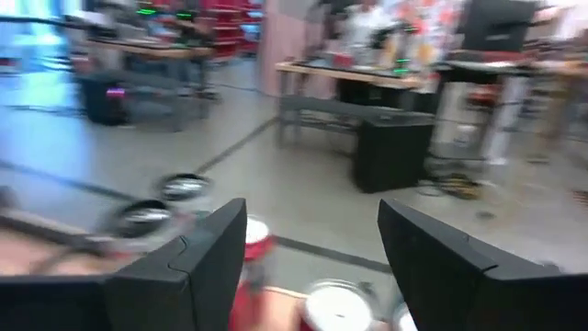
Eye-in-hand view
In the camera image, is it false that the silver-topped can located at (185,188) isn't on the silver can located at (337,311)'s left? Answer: Yes
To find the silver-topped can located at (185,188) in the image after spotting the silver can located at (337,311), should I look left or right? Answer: Left
